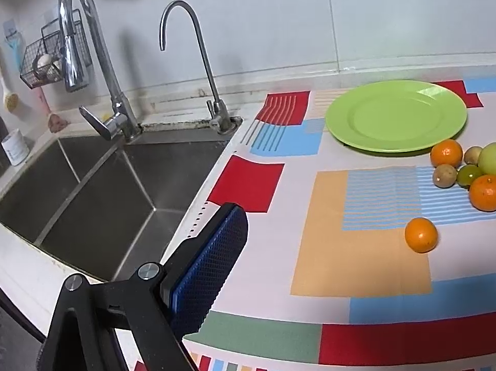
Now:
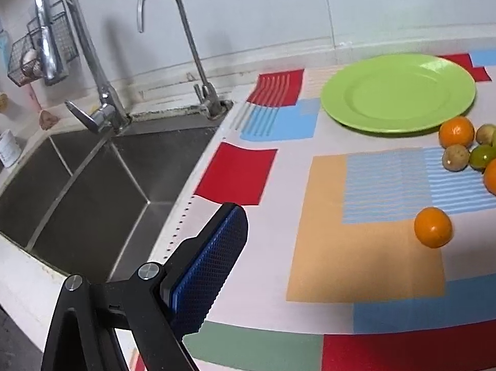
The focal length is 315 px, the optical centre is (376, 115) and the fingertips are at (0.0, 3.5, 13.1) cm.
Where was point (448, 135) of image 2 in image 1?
[438, 155]
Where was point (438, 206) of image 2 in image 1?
[427, 217]
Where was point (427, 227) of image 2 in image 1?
[416, 234]
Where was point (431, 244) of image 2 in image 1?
[419, 249]
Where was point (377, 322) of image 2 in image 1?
[370, 314]
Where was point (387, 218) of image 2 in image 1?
[381, 227]
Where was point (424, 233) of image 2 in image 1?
[413, 239]
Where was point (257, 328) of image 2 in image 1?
[262, 318]
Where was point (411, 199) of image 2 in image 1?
[403, 210]
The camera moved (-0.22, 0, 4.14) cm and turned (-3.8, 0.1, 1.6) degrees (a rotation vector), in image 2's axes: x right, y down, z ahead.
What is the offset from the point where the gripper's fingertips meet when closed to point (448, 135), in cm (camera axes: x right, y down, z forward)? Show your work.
In image 1: (438, 155)
Lens distortion: small
Corrected for the turn = (438, 155) rotated by (3.8, -0.1, -1.6) degrees = (438, 132)
Shift in x = 438 - 448 = -10 px
Pixels from centre = 438 - 376 = 62 px
Depth = (focal length * move right - pixels from centre * move ahead) / shift = (315 * (-0.22) - 62 * 4.14) / (-10) = (-69.3 - 256.68) / (-10) = -325.98 / (-10) = 32.6 cm
Right of the camera = (x - centre x) * depth / focal length = (448 - 376) * 32.6 / 315 = 7.5 cm
Down from the camera = (y - centre y) * depth / focal length = (135 - 115) * 32.6 / 315 = 2.1 cm
From the fingertips = (right, down, depth) - fingertips = (7.5, 2.1, 32.6) - (0.0, 3.5, 13.1) = (7.5, -1.4, 19.5) cm
If I closed now, would that point be between the fingertips? no
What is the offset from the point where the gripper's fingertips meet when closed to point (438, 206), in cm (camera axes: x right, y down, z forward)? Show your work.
In image 1: (427, 217)
Lens distortion: too large to triangulate
Depth ~ 28.2 cm
Right of the camera ~ 5.8 cm
Down from the camera ~ 8.5 cm
From the fingertips = (right, down, depth) - fingertips = (5.8, 8.5, 28.2) - (0.0, 3.5, 13.1) = (5.8, 5.0, 15.1) cm
If I closed now, would that point be between the fingertips? no
